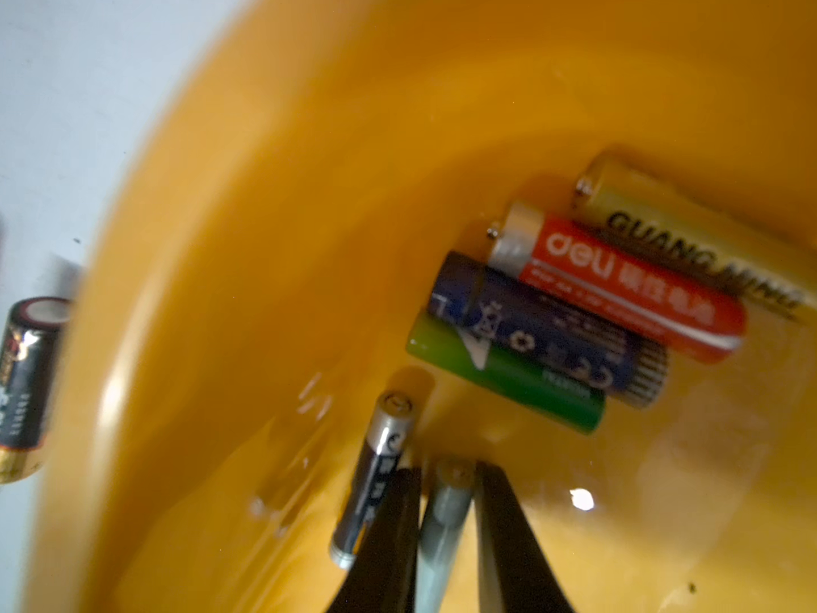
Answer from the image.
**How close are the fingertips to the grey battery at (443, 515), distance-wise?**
0.2 in

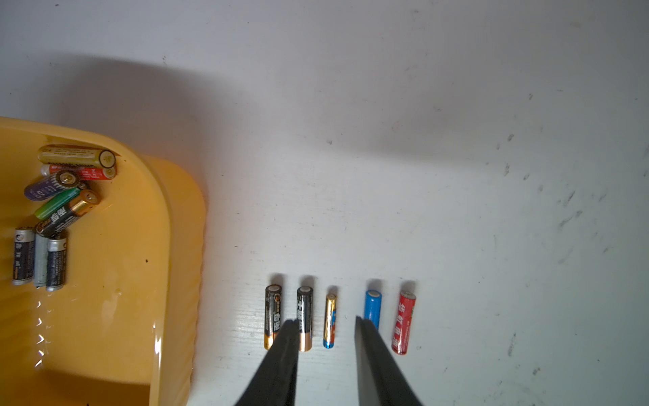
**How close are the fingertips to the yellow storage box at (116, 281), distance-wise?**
8.1 in

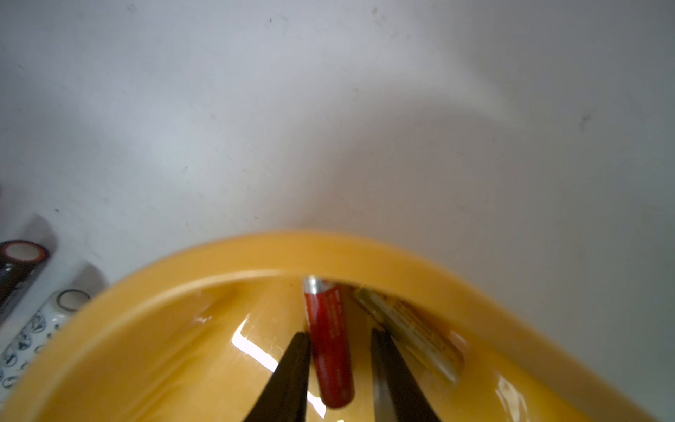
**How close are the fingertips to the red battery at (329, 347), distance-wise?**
0.5 in

